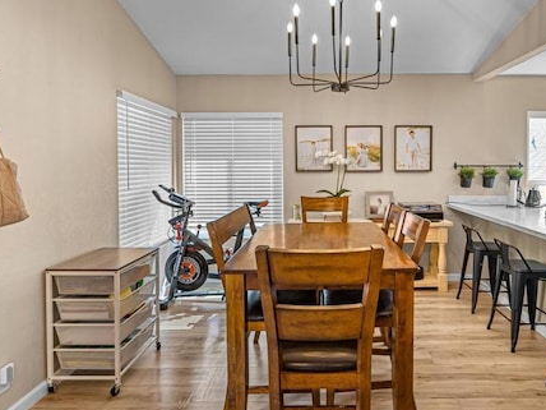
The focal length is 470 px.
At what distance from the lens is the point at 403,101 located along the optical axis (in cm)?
497

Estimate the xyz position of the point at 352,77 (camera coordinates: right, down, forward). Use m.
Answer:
(0.86, -1.38, 5.00)

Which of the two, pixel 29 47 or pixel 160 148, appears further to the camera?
pixel 160 148

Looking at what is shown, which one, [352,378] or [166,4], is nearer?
[352,378]

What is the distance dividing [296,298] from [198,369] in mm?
1078

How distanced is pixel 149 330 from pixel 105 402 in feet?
2.42

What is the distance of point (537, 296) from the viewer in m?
3.65

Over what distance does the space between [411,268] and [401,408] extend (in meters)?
0.61

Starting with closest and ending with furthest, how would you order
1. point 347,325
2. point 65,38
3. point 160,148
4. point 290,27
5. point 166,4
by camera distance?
point 347,325
point 290,27
point 65,38
point 166,4
point 160,148

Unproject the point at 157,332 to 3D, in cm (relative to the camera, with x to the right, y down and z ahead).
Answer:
(-82, 91, 356)

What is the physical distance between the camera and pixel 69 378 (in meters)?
2.90

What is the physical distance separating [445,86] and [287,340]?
3992 mm

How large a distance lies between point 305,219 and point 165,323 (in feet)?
4.87

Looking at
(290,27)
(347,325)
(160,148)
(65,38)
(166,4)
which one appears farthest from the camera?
(160,148)

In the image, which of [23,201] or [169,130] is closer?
[23,201]

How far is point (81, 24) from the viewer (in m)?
3.25

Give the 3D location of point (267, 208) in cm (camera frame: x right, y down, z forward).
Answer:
(-5, 4, 523)

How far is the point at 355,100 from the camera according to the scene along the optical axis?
5.01 metres

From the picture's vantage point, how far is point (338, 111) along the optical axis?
5.05 meters

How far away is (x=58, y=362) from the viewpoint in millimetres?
2953

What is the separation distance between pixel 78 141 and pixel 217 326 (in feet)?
5.89

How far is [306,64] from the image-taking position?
4845mm

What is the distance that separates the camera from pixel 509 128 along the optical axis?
193 inches
